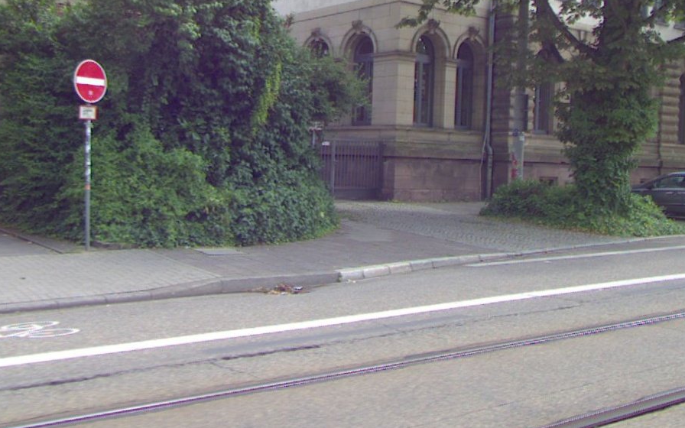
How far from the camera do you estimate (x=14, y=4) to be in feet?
43.2

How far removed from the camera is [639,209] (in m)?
20.4

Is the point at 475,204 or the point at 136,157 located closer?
the point at 136,157

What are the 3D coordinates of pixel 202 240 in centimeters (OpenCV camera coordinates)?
(-228, 41, 1207)

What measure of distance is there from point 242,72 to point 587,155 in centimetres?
1025

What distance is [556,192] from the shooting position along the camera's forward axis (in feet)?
68.3

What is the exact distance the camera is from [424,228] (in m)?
16.8

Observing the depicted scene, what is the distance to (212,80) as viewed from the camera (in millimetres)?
12685

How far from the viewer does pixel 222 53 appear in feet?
40.7

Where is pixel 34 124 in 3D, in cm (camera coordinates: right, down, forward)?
(-534, -149, 1240)

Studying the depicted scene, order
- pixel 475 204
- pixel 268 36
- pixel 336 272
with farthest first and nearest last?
pixel 475 204 > pixel 268 36 > pixel 336 272

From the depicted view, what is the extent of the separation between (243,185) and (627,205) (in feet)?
37.1

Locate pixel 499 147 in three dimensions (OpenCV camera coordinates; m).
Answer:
(5.25, -2.21, 26.83)

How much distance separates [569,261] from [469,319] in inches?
223

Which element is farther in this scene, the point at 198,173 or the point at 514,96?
the point at 514,96

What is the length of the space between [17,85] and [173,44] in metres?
3.10

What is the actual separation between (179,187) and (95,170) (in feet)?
4.62

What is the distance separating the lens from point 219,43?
12.7 metres

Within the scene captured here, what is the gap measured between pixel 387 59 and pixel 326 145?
370 cm

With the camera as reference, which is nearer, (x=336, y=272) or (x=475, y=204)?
(x=336, y=272)

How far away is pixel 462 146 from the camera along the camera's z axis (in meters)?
26.5

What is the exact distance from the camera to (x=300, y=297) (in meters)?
8.76

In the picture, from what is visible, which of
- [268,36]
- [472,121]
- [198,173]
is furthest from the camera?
[472,121]
